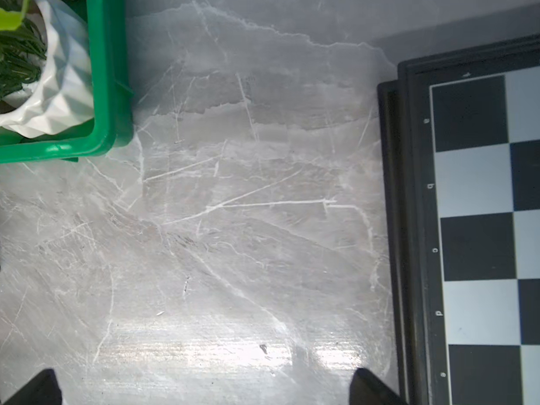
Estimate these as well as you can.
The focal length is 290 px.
[request] Pixel column 203, row 399 vs the box at column 105, row 53, which is nearer the lens?
[reply] box at column 105, row 53
[request] Given pixel column 38, row 220 and pixel column 416, row 231, return the one farther from the camera.
[reply] pixel column 38, row 220
[request] How far back from the lens is pixel column 128, row 13 (centimetres)? Roughly is fine. Just the number.
[reply] 24
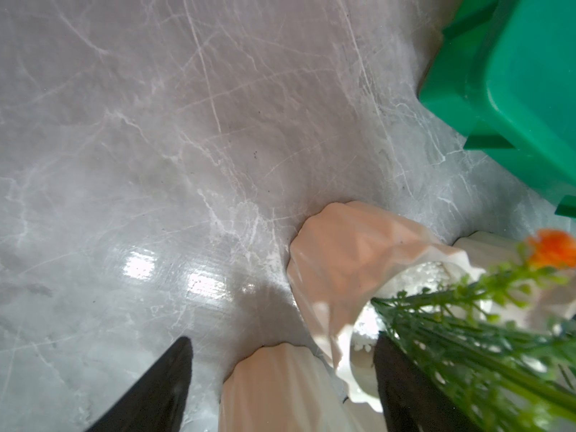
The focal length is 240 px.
[request] The orange-flowered pot at column 342, row 261 vs pixel column 433, row 63, which is nearer the lens?
[reply] orange-flowered pot at column 342, row 261
[request] Given pixel column 554, row 28 and the white ribbed pot at column 272, row 392, return the one farther from the camera.
[reply] pixel column 554, row 28
[request] How far back from the lens is pixel column 262, row 188 (centimetres)? Roughly is fine. Just the number.
[reply] 16
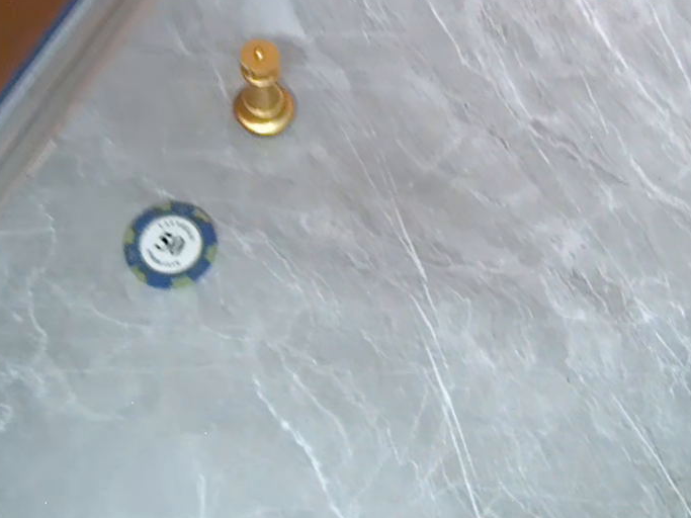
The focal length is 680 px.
[request] Pixel column 639, row 453 vs pixel column 10, row 126, which is nearer the lens?
[reply] pixel column 639, row 453
[request] How far back from the lens is the blue poker chip at column 170, row 245 (centimetres)? Roughly is fine. Just the number.
[reply] 34
